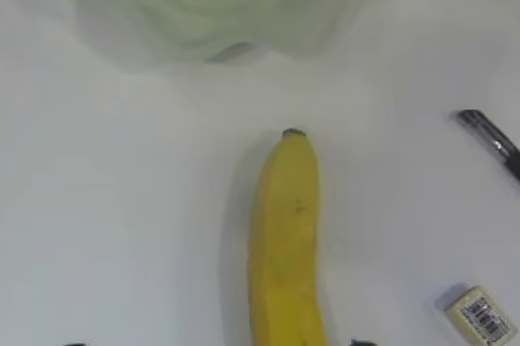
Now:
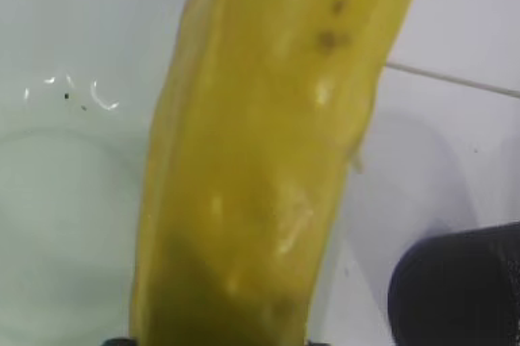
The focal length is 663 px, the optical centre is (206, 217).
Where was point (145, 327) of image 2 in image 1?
moved
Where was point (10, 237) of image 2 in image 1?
out of view
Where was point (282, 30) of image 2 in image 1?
out of view
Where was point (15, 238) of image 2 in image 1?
out of view
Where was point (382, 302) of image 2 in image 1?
out of view
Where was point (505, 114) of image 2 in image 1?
out of view
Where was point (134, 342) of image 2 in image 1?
on the gripper
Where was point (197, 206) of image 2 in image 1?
out of view
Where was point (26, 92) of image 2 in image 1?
out of view
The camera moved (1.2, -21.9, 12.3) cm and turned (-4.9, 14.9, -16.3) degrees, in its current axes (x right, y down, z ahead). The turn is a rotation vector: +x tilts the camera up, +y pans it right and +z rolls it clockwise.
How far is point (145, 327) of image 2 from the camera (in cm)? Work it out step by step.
Match in image 1: it moved, so can't triangulate
Depth ≈ 10.4 cm
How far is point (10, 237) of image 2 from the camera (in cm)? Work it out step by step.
Match in image 1: out of view, so can't triangulate
Depth ≈ 27.3 cm
